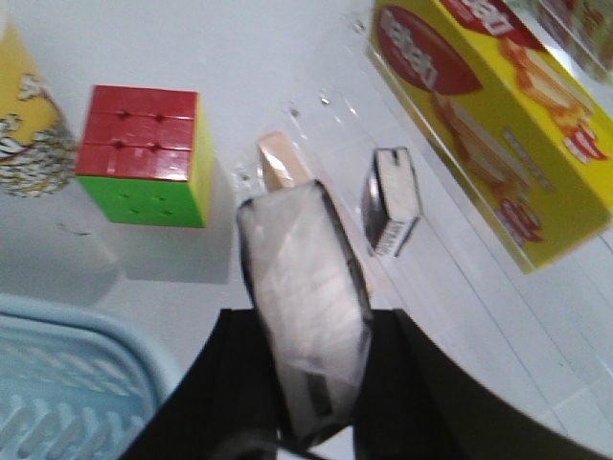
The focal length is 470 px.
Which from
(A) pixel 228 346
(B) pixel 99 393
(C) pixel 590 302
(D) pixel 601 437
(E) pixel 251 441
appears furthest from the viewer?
(C) pixel 590 302

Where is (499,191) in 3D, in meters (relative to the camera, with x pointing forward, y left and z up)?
(0.286, -0.118, 0.017)

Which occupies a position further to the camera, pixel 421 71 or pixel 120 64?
pixel 120 64

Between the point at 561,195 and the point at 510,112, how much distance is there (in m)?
0.050

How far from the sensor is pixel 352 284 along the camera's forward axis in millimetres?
98

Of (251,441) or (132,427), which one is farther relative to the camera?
(132,427)

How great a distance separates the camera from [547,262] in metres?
0.280

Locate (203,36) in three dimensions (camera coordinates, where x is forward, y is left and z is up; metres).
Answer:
(0.551, 0.116, 0.211)

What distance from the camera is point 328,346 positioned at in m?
0.093

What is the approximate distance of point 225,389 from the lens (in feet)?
0.283

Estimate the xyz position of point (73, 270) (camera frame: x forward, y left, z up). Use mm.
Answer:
(424, 205, -46)

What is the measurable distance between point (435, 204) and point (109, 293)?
0.323m

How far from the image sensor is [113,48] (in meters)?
0.532

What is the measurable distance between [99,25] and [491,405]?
0.592 m

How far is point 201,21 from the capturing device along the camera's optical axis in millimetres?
560

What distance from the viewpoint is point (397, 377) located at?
9.2 cm

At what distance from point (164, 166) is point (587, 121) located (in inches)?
11.29

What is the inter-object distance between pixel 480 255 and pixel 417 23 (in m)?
0.257

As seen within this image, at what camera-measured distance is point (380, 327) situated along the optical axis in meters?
0.108

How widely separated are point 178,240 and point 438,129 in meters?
0.257

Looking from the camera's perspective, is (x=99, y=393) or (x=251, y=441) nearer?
(x=251, y=441)

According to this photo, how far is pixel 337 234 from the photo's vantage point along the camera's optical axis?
0.103 meters

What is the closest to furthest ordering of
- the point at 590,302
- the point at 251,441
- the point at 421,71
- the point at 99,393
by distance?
1. the point at 251,441
2. the point at 421,71
3. the point at 99,393
4. the point at 590,302
